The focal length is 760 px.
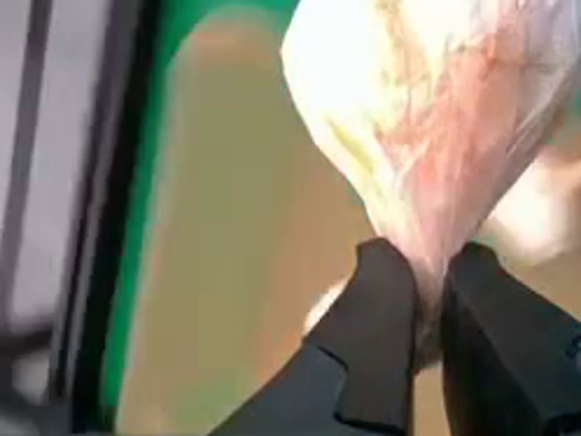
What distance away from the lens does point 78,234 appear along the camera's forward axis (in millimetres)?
394

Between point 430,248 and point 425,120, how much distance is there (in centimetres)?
1.7

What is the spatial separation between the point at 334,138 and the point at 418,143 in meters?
0.01

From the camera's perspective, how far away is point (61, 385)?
0.43 meters

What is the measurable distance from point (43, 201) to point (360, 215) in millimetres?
1584

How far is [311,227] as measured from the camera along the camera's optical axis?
0.33 metres

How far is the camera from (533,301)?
0.08m

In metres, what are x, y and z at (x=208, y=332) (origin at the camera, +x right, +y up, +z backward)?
(-0.034, -0.049, -0.333)

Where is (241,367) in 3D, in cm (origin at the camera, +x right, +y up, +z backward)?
(-2.2, -6.8, -35.7)

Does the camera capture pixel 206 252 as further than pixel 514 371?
Yes

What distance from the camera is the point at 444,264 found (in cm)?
9.6

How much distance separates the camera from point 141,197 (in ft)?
1.25

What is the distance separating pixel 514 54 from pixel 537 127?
0.01m

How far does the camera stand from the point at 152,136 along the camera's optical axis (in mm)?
370

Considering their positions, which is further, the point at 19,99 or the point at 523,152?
the point at 19,99

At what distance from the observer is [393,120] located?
0.320 feet

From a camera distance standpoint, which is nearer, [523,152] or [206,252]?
[523,152]
